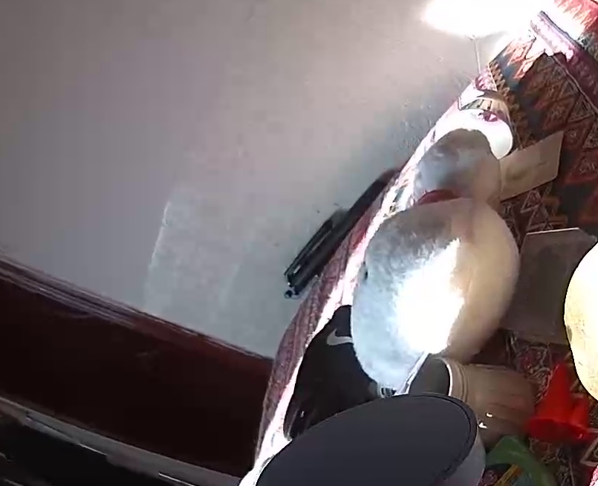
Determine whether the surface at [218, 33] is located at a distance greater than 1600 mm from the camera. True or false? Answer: False
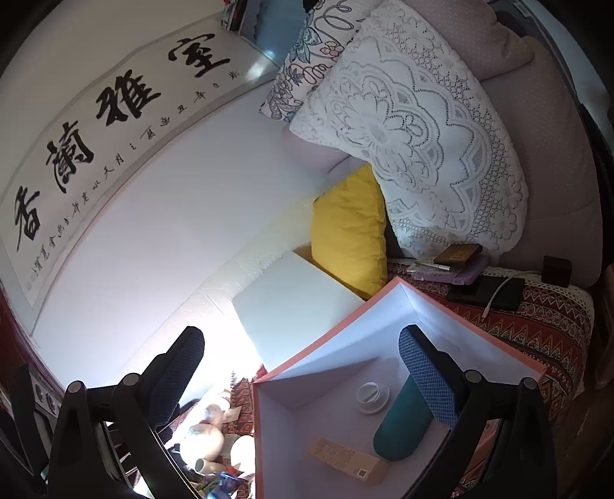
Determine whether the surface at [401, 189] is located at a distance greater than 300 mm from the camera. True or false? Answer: True
